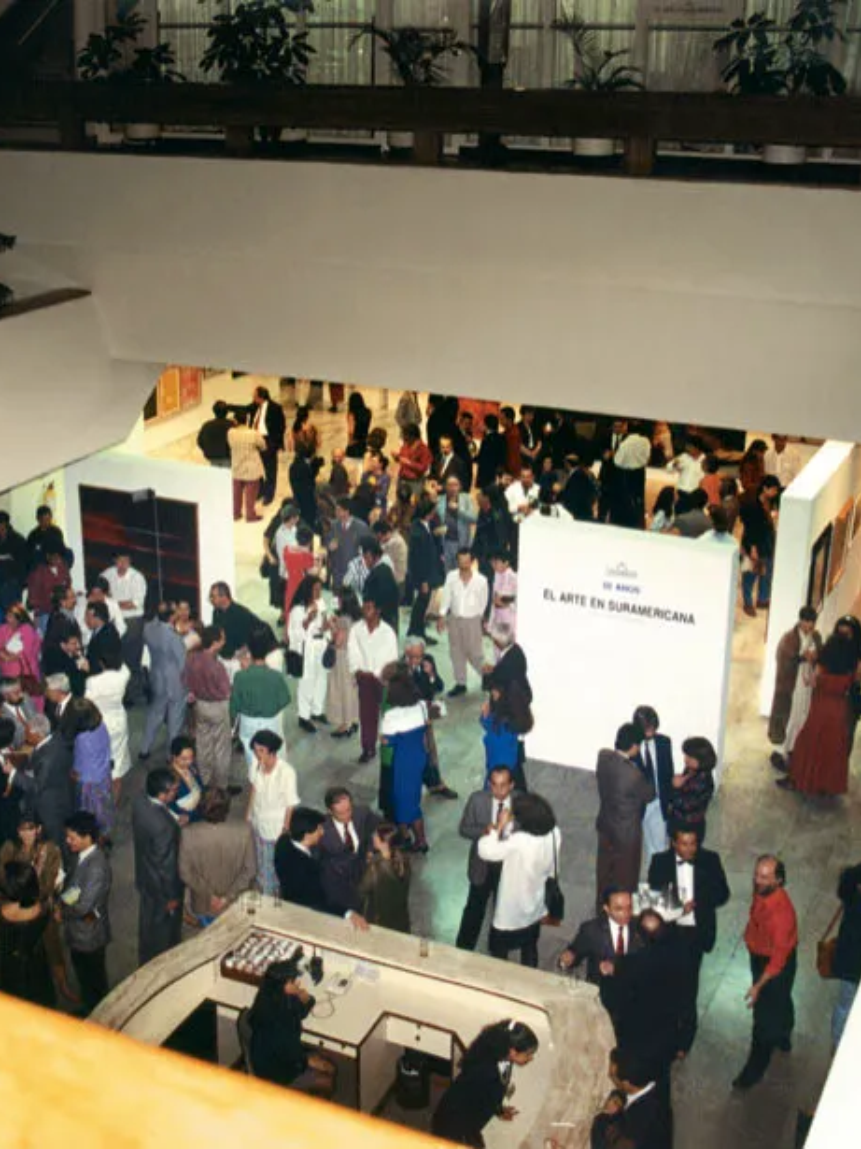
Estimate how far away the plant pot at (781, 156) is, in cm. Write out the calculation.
Opposite edges: (761, 154), (806, 156)
True size ≈ 33.1 cm
Size in pixels = √((806 − 761)² + (156 − 154)²) = 45 px
Focal length ≈ 1540 px
Distance = focal length × true size / size in pixels = 1540 × 33.1 / 45 = 1132.8 cm
